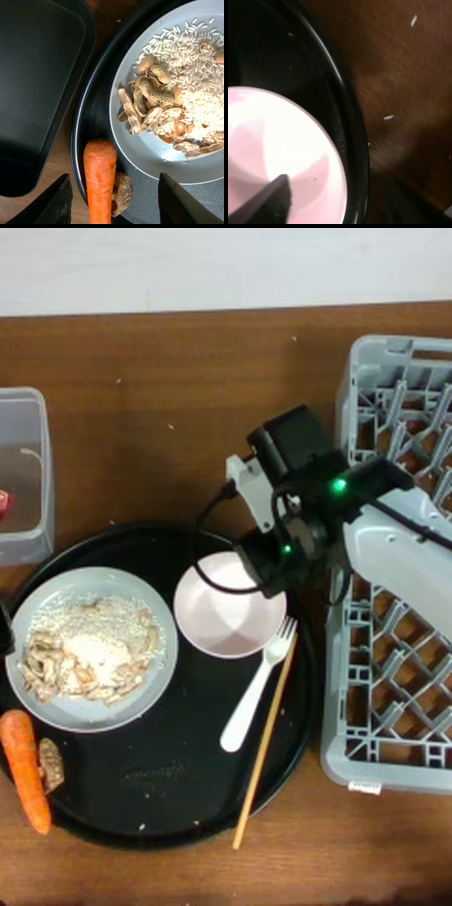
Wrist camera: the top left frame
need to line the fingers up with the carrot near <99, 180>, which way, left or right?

left

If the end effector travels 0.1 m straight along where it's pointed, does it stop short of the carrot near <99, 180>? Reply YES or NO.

NO

